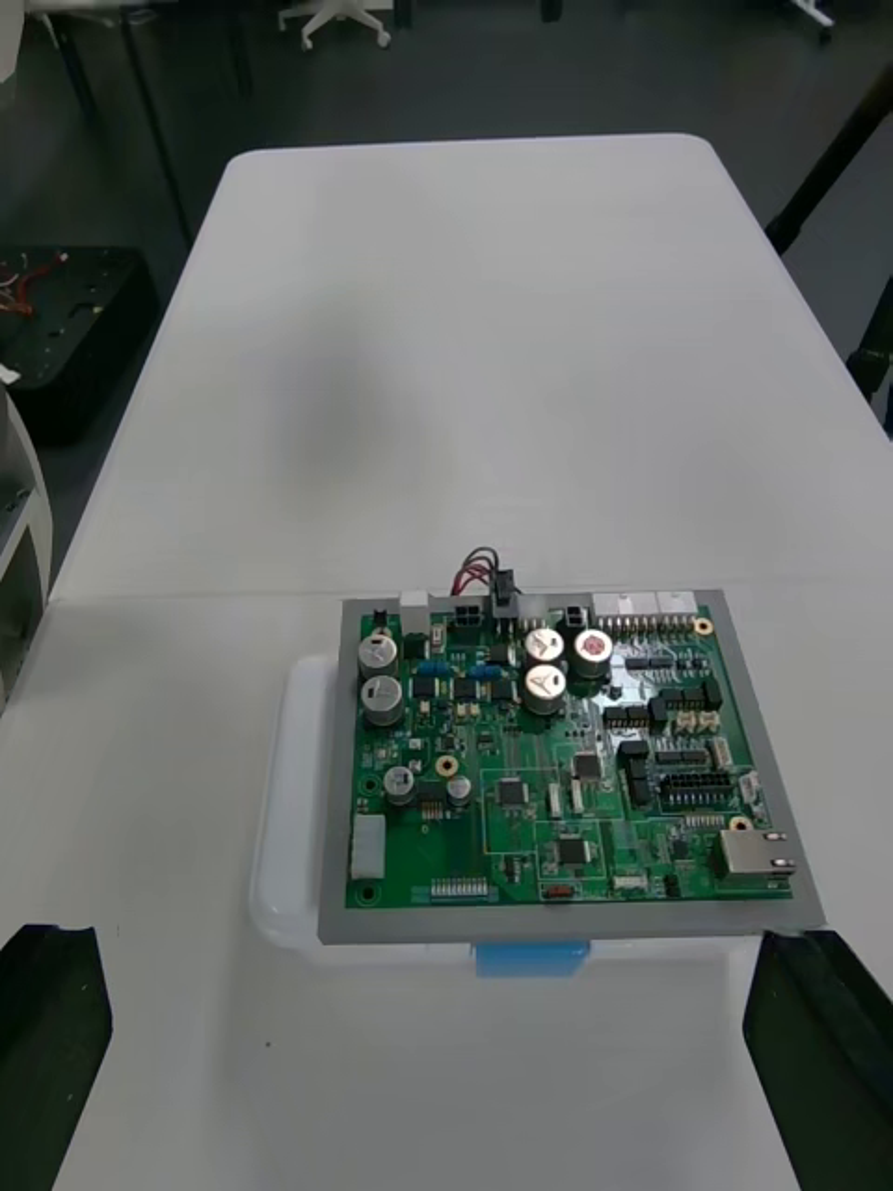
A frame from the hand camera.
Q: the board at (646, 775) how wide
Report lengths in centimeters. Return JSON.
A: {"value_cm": 17.2}
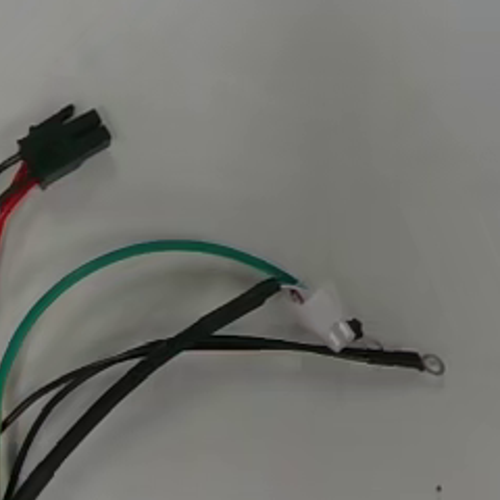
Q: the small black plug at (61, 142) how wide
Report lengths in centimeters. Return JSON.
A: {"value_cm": 1.5}
